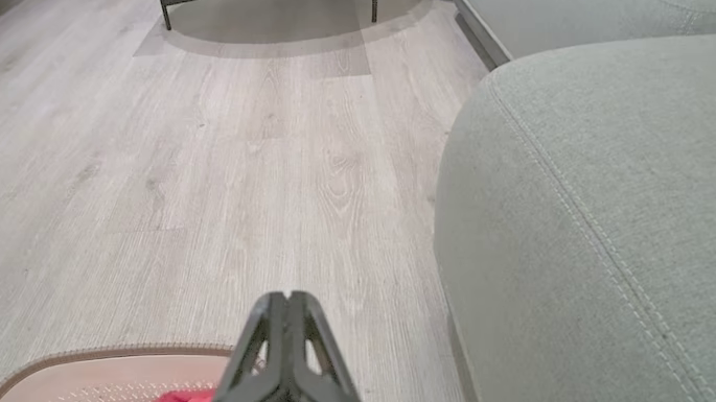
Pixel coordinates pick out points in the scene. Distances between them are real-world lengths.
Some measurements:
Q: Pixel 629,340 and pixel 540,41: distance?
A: 80.6 centimetres
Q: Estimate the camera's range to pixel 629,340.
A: 30.3 centimetres
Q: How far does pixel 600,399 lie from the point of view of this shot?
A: 31.3 centimetres
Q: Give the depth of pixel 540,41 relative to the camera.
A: 100.0 centimetres
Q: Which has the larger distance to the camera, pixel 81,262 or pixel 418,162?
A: Pixel 418,162
